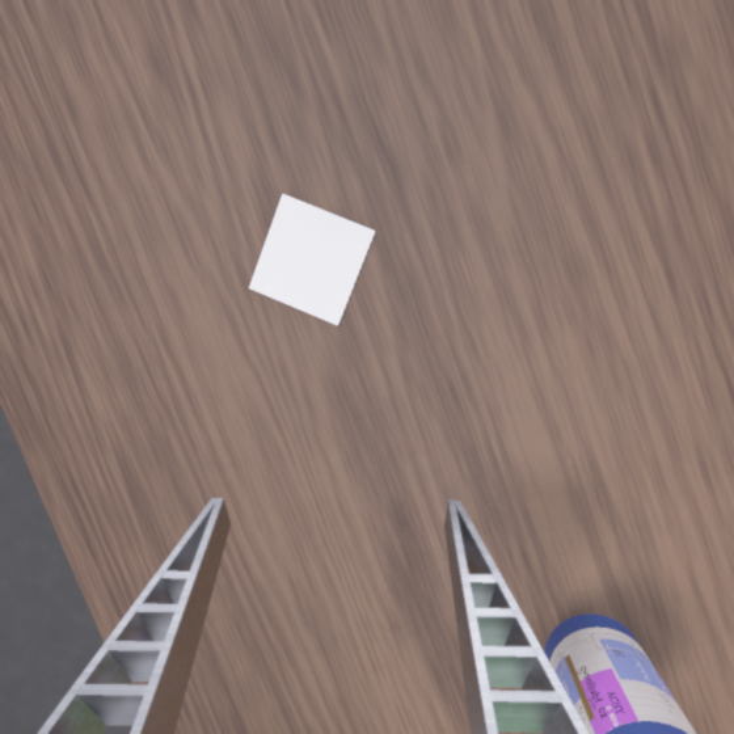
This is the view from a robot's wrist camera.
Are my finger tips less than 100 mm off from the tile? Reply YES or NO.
NO
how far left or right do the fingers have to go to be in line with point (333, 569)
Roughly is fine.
20 mm to the left
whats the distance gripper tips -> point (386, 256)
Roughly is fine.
Roughly 239 mm
